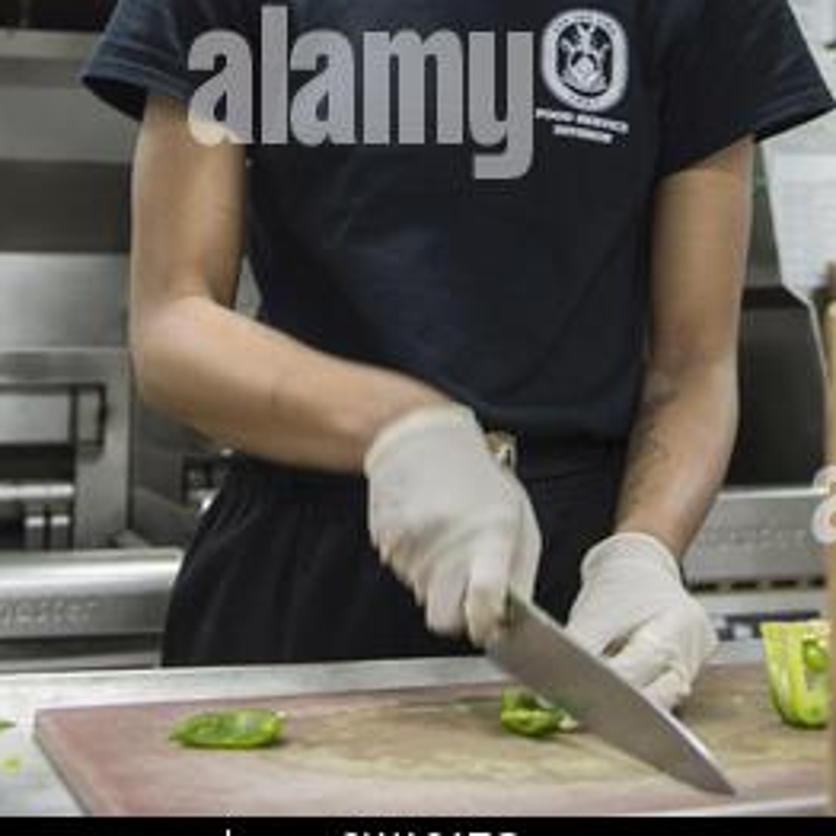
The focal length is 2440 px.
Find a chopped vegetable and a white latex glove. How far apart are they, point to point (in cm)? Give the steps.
Chopped vegetable: at (799, 668), depth ≈ 162.5 cm
White latex glove: at (451, 518), depth ≈ 166.9 cm
Offset across the image ≈ 24.8 cm
Depth offset = 166.9 - 162.5 = 4.4 cm
Total distance = √(offset across the image² + depth offset²) = √(24.8² + 4.4²) = 25.2 cm
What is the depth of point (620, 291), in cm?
196.5
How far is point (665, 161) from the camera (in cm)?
200.4
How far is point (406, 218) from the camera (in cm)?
191.9
